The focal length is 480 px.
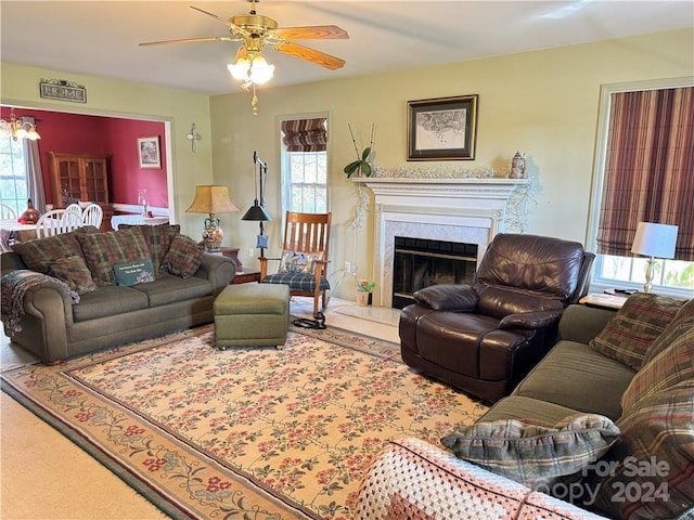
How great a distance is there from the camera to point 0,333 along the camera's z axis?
4215mm

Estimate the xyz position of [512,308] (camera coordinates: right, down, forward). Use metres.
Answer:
(1.16, 0.34, 3.34)

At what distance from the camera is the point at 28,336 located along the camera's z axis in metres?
3.61

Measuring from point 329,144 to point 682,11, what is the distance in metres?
3.35

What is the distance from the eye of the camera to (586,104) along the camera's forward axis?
379 centimetres

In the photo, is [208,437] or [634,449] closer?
[634,449]

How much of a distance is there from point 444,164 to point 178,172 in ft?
11.7

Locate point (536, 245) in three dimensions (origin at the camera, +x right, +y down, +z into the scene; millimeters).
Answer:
(1399, -108, 3520)

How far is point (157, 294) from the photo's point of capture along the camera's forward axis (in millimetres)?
4102

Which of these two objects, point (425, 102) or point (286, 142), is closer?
point (425, 102)

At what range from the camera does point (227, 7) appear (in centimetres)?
298

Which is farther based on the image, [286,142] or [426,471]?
[286,142]

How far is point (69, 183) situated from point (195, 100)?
11.8 ft

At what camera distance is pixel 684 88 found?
340 cm

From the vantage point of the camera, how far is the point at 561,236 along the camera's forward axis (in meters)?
4.06

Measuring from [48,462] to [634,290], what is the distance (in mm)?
3961

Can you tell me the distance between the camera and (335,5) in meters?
2.96

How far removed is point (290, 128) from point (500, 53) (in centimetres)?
258

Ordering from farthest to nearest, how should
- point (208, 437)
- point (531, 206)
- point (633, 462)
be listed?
point (531, 206) > point (208, 437) > point (633, 462)

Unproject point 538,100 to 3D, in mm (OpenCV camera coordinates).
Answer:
(1614, -1349, 4016)

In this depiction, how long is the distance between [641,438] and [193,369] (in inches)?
117

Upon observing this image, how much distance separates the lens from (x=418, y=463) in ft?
4.32

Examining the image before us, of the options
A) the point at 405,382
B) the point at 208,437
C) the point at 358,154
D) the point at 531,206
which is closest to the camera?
the point at 208,437
